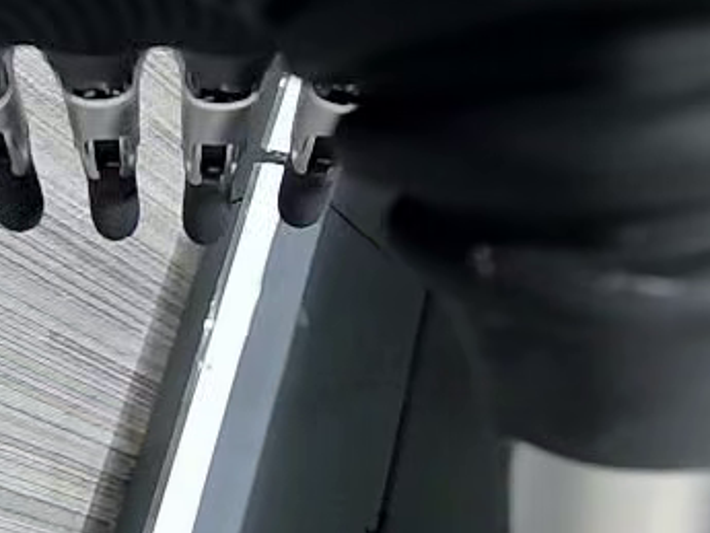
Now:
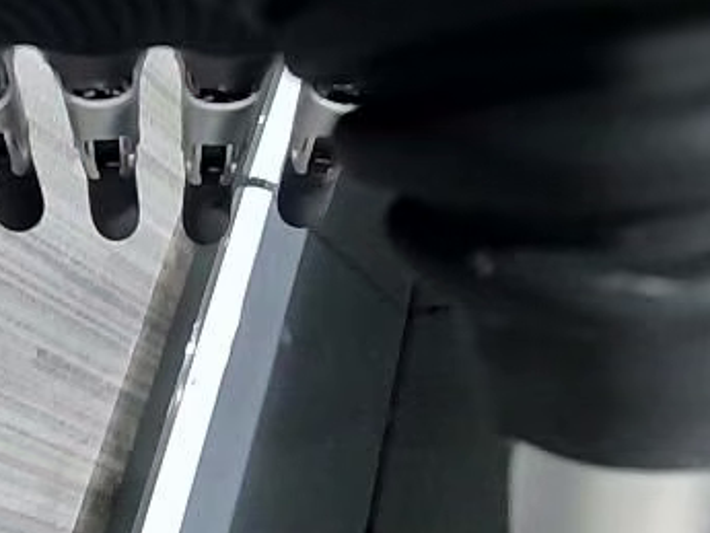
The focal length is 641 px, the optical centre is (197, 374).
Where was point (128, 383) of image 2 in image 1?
[142, 366]
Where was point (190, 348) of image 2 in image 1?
[207, 327]
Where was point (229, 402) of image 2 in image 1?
[244, 388]
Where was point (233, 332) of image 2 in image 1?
[250, 315]
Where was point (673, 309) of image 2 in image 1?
on the gripper
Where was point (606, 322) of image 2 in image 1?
on the gripper
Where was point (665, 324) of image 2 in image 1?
on the gripper
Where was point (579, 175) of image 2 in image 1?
on the gripper
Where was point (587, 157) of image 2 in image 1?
on the gripper
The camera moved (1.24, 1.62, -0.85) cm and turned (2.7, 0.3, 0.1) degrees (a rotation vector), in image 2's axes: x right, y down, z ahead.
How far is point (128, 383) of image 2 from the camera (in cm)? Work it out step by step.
In image 1: (142, 366)
Lens distortion: small
Without the rotation = (142, 366) rotated by (-2.7, -0.3, -0.1) degrees = (139, 396)
Shift in y = 396 - 383 = 13 px
Pixels from centre = 396 - 374 = 22 px
Depth = (focal length · move down - pixels from centre · move ahead) / shift = (641 · 1.62 - 22 · (-0.85)) / 13 = (1038.42 - (-18.7)) / 13 = 1057.12 / 13 = 81.3 cm
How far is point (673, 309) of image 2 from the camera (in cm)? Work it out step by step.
In image 1: it moves with the camera, so can't triangulate
Estimated depth ≈ 4.5 cm
